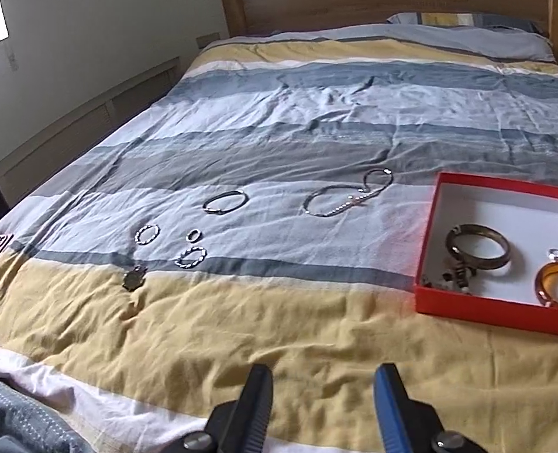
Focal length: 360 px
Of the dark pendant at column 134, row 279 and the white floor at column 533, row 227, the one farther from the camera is the dark pendant.
